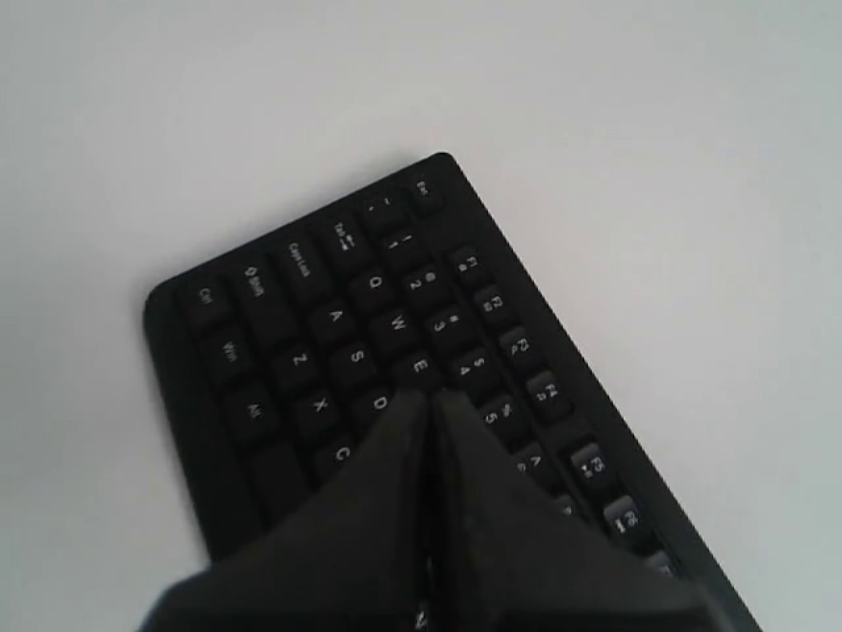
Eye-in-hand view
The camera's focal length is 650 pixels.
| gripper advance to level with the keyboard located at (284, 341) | 11.8 centimetres |
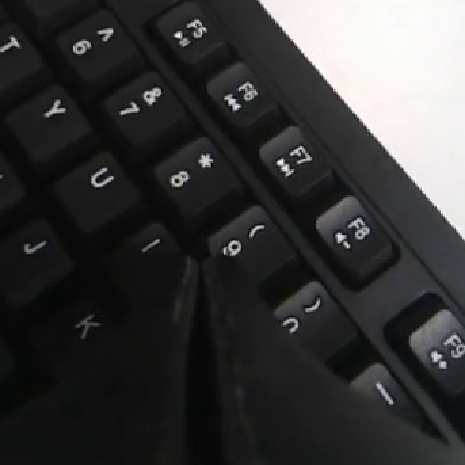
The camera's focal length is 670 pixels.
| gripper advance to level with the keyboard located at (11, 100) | 4.1 centimetres |
